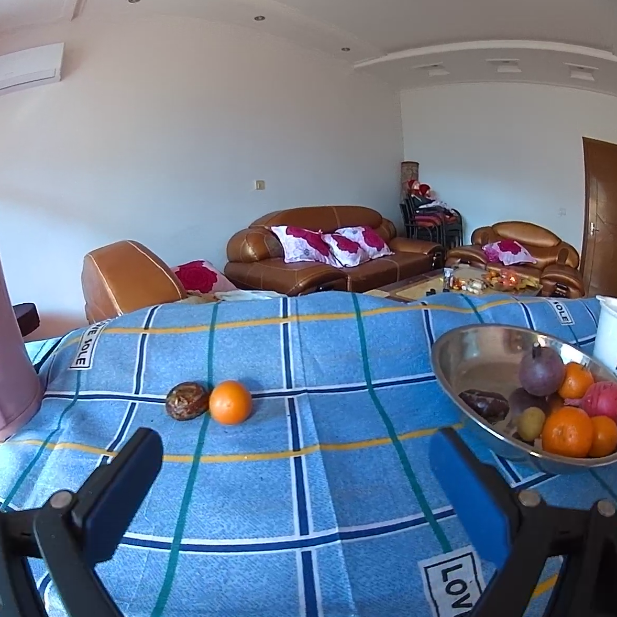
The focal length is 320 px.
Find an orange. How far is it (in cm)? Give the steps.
Position in the image: (229, 403)
Edges: (230, 381), (230, 425)
Apparent size = 425 - 381 = 44 px
Actual size: about 3.7 cm
Depth = focal length * actual size / apparent size = 320 * 3.7 / 44 = 26.9 cm
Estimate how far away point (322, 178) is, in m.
3.085
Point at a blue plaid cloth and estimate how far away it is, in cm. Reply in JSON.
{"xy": [296, 532], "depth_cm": 16.5}
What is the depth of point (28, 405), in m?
0.261
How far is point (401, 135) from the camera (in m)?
3.767
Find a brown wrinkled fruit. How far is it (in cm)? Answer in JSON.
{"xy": [186, 403], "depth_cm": 26.6}
